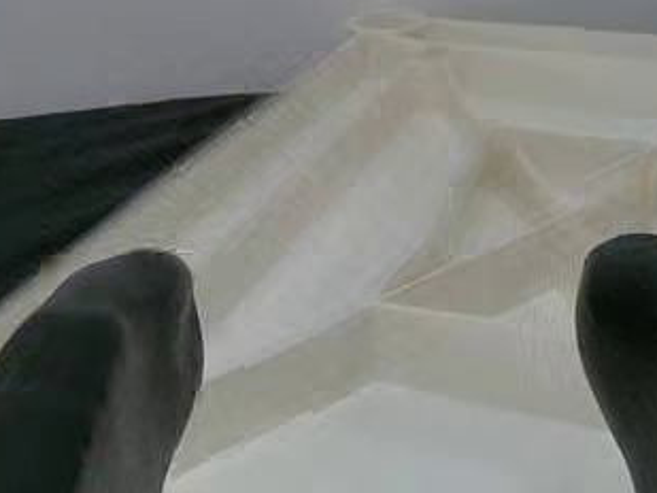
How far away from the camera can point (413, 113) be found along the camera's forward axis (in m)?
0.510

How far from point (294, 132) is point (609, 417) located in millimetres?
375

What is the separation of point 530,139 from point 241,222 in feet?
0.474

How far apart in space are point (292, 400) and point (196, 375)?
0.207 meters

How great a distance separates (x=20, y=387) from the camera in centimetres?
6.7

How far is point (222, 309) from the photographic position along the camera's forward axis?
335 millimetres

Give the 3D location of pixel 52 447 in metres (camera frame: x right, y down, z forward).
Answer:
(-0.019, 0.014, 0.061)

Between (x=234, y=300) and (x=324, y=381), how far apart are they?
0.052m

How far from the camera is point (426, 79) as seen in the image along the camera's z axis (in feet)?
1.754

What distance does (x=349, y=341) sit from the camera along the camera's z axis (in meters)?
0.324

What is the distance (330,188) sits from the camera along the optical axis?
1.369ft

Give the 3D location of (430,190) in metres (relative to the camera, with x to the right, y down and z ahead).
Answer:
(0.047, -0.026, 0.402)

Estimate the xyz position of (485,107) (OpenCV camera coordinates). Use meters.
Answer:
(0.096, -0.085, 0.526)

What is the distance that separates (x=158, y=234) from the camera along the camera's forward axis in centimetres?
36.3

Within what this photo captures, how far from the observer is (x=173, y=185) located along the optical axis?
383 mm

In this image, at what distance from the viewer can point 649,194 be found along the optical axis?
0.392 meters

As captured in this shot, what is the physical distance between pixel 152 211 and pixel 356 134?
0.140 metres
